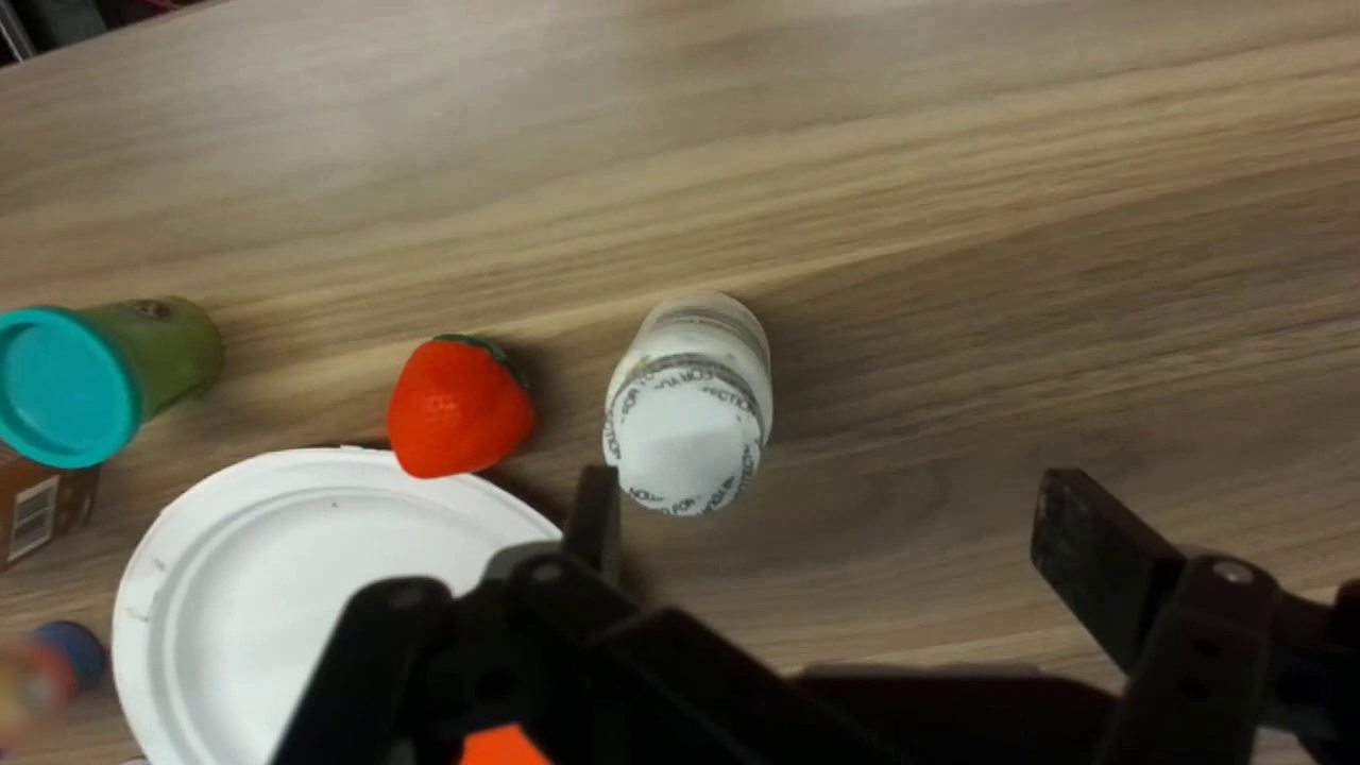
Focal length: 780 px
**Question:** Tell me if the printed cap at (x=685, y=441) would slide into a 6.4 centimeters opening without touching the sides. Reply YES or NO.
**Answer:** YES.

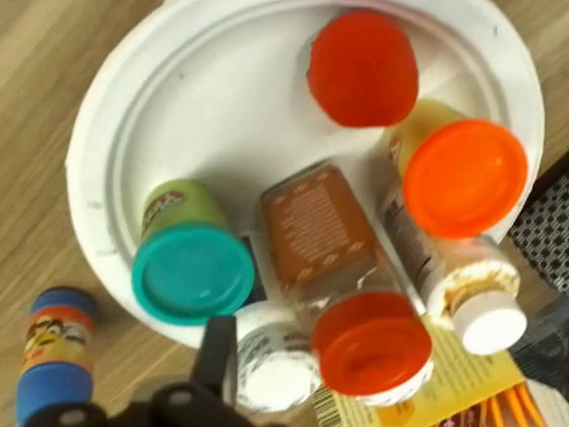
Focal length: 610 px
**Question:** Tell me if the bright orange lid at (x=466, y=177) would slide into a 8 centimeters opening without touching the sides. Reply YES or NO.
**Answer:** YES.

